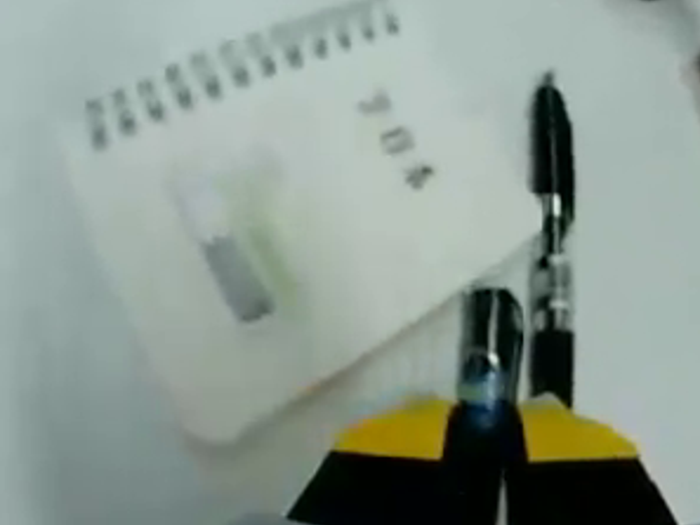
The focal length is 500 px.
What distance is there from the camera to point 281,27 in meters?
0.15

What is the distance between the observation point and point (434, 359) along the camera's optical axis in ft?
0.43

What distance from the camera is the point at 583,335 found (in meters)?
0.14

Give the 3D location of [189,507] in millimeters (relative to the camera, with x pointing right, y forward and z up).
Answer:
(-44, 111, -62)

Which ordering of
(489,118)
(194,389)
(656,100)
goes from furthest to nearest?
(656,100) → (489,118) → (194,389)

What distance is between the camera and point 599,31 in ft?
0.60

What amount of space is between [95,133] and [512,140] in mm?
130

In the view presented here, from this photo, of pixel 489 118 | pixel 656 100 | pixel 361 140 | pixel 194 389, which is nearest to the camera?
pixel 194 389

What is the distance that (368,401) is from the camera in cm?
12.7

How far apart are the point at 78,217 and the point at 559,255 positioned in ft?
0.46

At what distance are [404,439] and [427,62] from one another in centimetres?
10.9

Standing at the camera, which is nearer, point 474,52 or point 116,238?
point 116,238

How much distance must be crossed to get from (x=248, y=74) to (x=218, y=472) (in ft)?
0.34

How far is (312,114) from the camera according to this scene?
0.13m

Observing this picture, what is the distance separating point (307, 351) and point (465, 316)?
0.149 ft

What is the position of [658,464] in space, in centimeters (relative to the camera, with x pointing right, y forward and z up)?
(9.6, 13.5, -7.4)

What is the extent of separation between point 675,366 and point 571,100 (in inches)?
4.28

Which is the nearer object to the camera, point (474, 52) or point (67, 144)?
point (67, 144)

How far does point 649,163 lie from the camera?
0.17 m

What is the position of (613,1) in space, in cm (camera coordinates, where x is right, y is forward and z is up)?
(12.5, 19.4, 12.8)

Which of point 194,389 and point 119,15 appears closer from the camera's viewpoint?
point 194,389

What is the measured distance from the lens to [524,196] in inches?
5.51

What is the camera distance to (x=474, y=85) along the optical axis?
160mm
